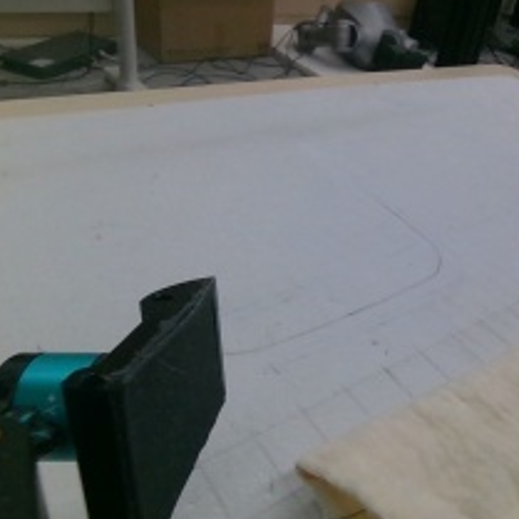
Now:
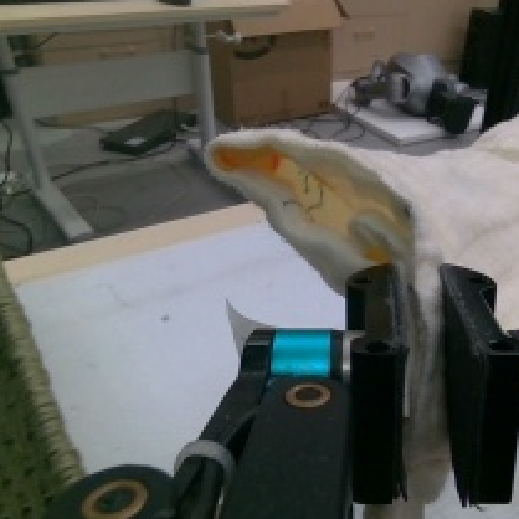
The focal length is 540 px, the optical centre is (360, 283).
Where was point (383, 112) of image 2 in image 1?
[327, 62]
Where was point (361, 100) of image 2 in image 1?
[304, 46]
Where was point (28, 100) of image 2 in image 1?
out of view
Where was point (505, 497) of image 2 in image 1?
on the gripper
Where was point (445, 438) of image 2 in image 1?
on the gripper
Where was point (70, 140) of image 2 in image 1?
out of view
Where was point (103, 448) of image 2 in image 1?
out of view
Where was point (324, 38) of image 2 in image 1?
out of view
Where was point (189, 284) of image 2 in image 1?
[28, 166]
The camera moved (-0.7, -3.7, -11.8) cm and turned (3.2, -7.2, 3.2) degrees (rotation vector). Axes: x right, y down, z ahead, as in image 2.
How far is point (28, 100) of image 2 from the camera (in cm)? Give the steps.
In image 1: out of view, so can't triangulate
Estimated depth ≈ 160.3 cm
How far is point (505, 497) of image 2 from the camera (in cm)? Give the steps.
In image 1: it moves with the camera, so can't triangulate
Estimated depth ≈ 8.2 cm
